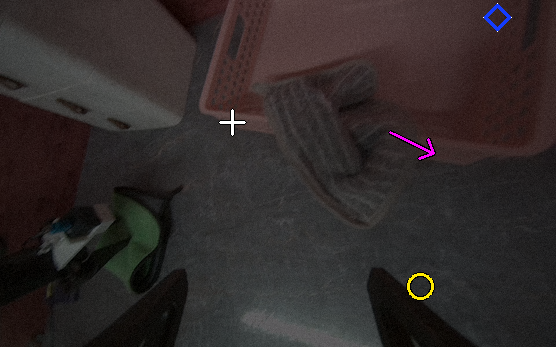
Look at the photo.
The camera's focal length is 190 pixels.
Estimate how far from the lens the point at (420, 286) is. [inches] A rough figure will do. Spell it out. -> Eight inches
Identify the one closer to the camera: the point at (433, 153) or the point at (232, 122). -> The point at (433, 153)
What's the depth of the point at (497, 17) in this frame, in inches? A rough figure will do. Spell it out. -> Nine inches
